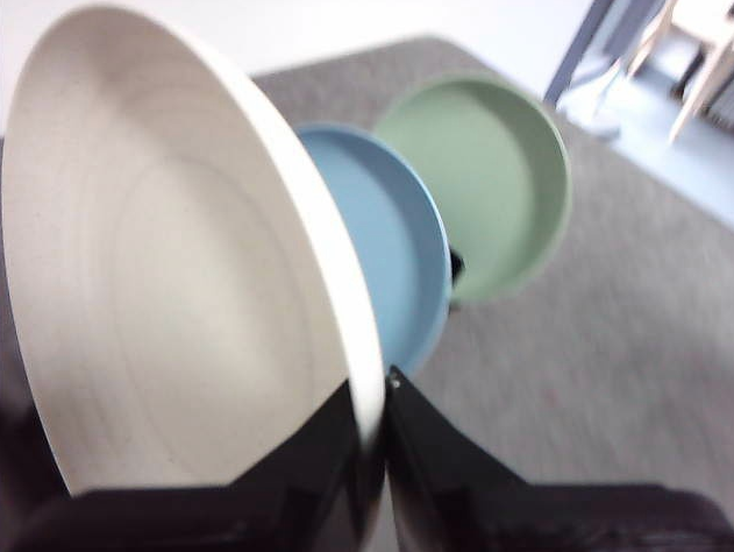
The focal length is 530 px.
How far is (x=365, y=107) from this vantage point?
705mm

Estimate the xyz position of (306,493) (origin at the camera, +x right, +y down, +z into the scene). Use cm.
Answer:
(-0.8, 2.7, 6.7)

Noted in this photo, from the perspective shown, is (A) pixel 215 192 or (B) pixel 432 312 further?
(B) pixel 432 312

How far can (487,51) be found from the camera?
1.13 metres

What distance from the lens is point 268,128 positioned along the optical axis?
10.8 centimetres

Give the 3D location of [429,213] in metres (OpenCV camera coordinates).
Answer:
(0.038, -0.038, 0.323)

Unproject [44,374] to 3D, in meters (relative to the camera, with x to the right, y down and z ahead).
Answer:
(-0.133, 0.041, 0.221)

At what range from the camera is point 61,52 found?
0.555 feet

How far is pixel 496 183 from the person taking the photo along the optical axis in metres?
0.46

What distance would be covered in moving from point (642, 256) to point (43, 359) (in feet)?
2.05

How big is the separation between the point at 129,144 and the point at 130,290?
0.181 ft

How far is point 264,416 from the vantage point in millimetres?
170

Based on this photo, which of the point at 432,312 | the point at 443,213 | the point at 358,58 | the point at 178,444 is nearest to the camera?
the point at 178,444

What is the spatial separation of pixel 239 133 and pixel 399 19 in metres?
0.79

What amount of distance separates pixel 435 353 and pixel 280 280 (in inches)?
13.34

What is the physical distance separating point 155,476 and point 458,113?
1.212 ft

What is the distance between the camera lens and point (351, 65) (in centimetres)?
77.7

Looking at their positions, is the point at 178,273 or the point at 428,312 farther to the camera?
the point at 428,312

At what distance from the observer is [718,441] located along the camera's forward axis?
479 millimetres

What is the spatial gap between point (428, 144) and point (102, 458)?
361 mm

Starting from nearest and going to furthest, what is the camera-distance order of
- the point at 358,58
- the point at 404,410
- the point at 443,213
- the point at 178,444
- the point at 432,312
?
the point at 404,410, the point at 178,444, the point at 432,312, the point at 443,213, the point at 358,58

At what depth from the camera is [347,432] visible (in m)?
0.10

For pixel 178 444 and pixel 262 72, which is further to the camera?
pixel 262 72
